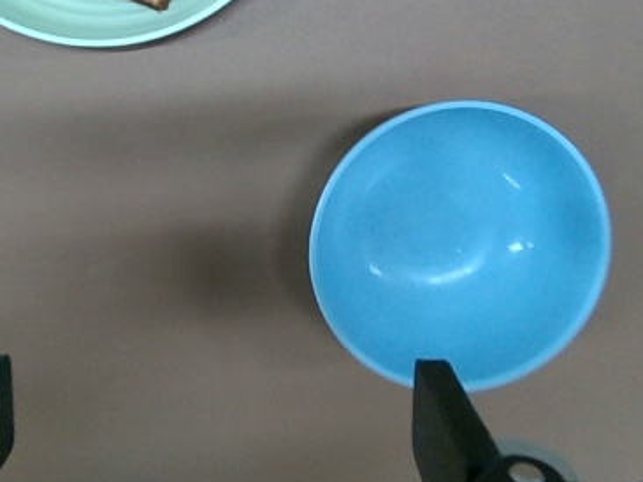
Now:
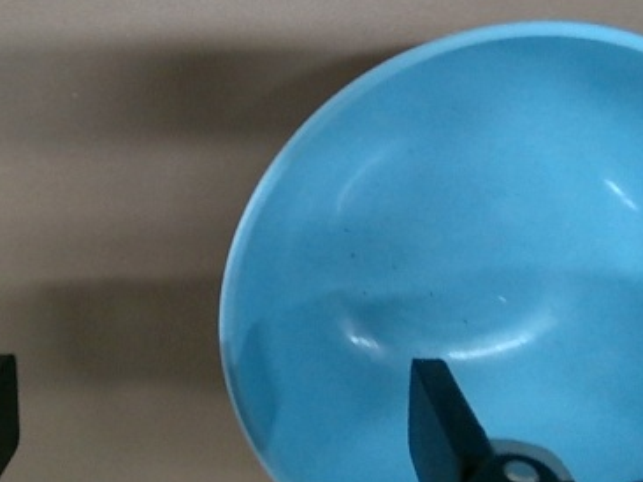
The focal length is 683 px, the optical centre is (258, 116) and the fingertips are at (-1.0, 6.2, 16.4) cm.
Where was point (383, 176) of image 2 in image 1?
[389, 181]
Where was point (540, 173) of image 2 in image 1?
[472, 176]
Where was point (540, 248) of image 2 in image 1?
[475, 219]
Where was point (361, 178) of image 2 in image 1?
[376, 183]
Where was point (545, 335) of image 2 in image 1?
[479, 268]
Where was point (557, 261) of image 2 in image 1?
[484, 225]
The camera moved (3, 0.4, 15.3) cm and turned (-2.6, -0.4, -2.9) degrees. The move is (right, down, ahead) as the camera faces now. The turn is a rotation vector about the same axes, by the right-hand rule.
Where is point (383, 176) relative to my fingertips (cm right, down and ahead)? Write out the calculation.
Match in image 1: (389, 181)
Lens distortion: small
With the camera's turn undone = (389, 181) rotated by (2.6, 0.4, 2.9) degrees = (391, 157)
Disparity in y = 157 - 176 = -19 px
Pixels from centre = 157 - 116 = 41 px
Depth = (focal length · move down - pixels from centre · move ahead) / disparity = (683 · 0.4 - 41 · 15.3) / (-19) = (273.2 - 627.3) / (-19) = -354.1 / (-19) = 18.6 cm
Right of the camera = (x - centre x) · depth / focal length = (383 - 258) · 18.6 / 683 = 3.4 cm
Down from the camera = (y - centre y) · depth / focal length = (176 - 116) · 18.6 / 683 = 1.6 cm
Offset = (right, down, depth) - fingertips = (3.4, 1.6, 18.6) - (-1.0, 6.2, 16.4) = (4.4, -4.6, 2.2) cm
Would closing now pinch that exact spot? no
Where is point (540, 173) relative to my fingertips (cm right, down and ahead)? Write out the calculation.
Match in image 1: (472, 176)
Lens distortion: small
With the camera's turn undone = (472, 176) rotated by (2.6, 0.4, 2.9) degrees = (474, 156)
Disparity in x = 474 - 540 = -66 px
Pixels from centre = 474 - 258 = 216 px
Depth = (focal length · move right - pixels from centre · move ahead) / disparity = (683 · 3 - 216 · 15.3) / (-66) = (2049 - 3304.8) / (-66) = -1255.8 / (-66) = 19.0 cm
Right of the camera = (x - centre x) · depth / focal length = (540 - 258) · 19.0 / 683 = 7.8 cm
Down from the camera = (y - centre y) · depth / focal length = (173 - 116) · 19.0 / 683 = 1.6 cm
Offset = (right, down, depth) - fingertips = (7.8, 1.6, 19.0) - (-1.0, 6.2, 16.4) = (8.8, -4.6, 2.6) cm
Would closing now pinch that exact spot? no
